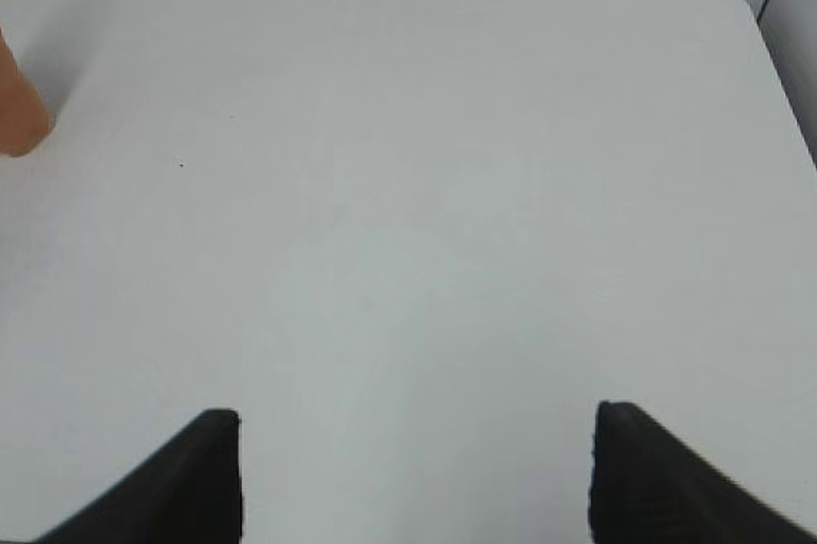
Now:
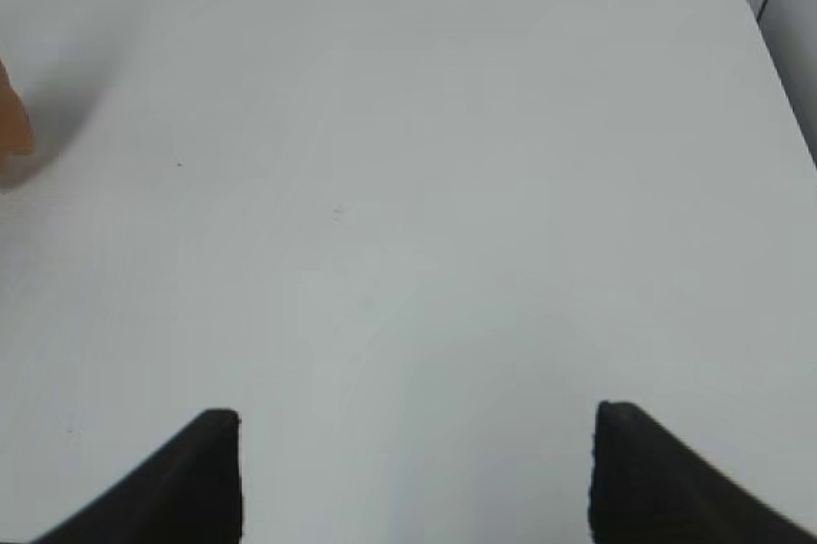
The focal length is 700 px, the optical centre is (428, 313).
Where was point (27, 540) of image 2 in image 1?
[29, 539]
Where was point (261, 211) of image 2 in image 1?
[262, 210]
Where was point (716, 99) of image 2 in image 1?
[716, 101]
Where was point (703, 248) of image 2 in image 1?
[703, 249]
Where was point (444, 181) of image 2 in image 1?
[445, 181]
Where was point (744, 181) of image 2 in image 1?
[745, 182]
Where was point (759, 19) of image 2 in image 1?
[759, 20]
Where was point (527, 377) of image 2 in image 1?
[528, 377]
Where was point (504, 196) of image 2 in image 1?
[505, 197]
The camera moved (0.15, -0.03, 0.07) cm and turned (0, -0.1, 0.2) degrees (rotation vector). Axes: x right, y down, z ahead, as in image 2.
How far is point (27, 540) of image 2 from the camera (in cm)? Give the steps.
Same point in image 1: (29, 539)
Lens distortion: small
With the camera's turn undone = (29, 539) rotated by (0, 0.1, -0.2) degrees = (31, 540)
Shift in x = 31 − 27 = 4 px, too small to triangulate
Estimated depth ≈ 34.5 cm
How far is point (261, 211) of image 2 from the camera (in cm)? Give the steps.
Same point in image 1: (262, 210)
Lens distortion: small
With the camera's turn undone = (262, 210) rotated by (0, 0.1, -0.2) degrees = (263, 211)
Shift in x = 263 − 261 = 2 px, too small to triangulate
Estimated depth ≈ 48.2 cm
